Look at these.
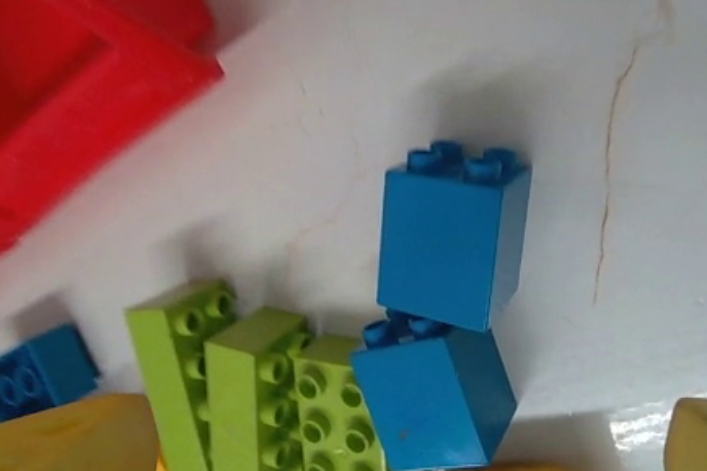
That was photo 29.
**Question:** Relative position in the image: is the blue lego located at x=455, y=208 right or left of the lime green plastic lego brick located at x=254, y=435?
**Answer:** right

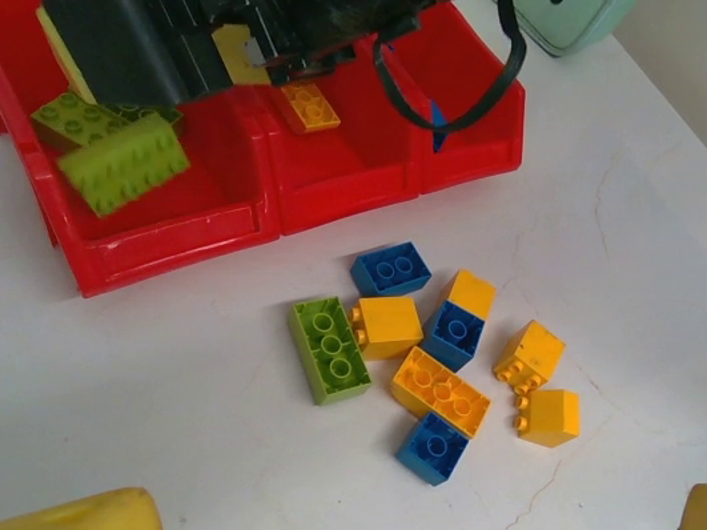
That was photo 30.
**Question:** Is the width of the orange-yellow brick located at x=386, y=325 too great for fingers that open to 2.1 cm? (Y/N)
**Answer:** Y

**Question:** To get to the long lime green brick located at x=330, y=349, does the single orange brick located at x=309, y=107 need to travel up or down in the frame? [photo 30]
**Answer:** down

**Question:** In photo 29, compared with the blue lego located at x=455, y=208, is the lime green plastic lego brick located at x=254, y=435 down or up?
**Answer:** down

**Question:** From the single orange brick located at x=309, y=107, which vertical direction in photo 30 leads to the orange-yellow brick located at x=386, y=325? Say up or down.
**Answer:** down

